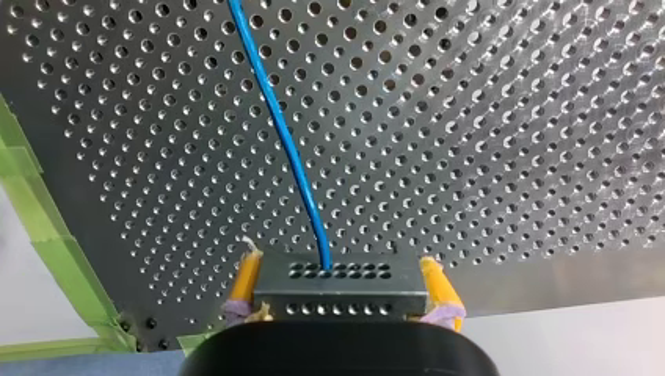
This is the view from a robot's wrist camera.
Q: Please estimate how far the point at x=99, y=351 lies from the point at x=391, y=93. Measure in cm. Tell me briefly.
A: From the point at x=99, y=351 to the point at x=391, y=93 it is 41.9 centimetres.
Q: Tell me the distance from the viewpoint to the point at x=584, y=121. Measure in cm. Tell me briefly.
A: In camera coordinates, the point at x=584, y=121 has a depth of 32.8 centimetres.
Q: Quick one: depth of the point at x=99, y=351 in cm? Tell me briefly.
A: Measured from the camera, the point at x=99, y=351 is 51.1 centimetres away.
